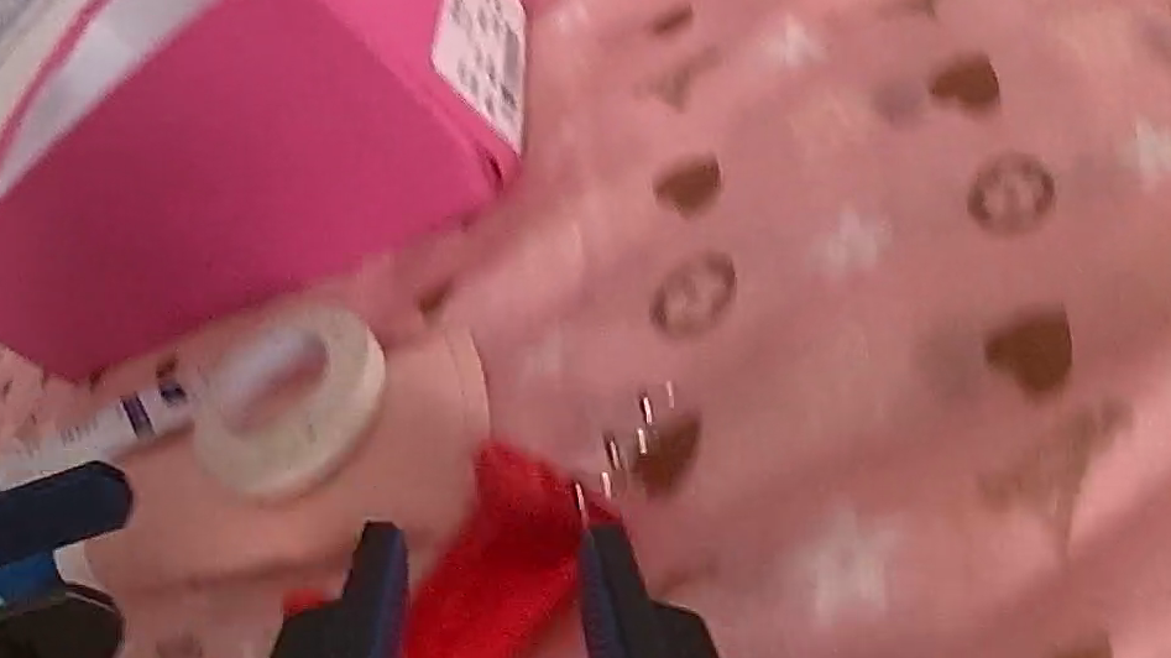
**Question:** After a vertical flip of this frame, where would the box near (x=297, y=84) appear: right or left?
**Answer:** left

**Question:** Should the operator aim the camera further right or left to frame the tape roll in the middle?
**Answer:** left

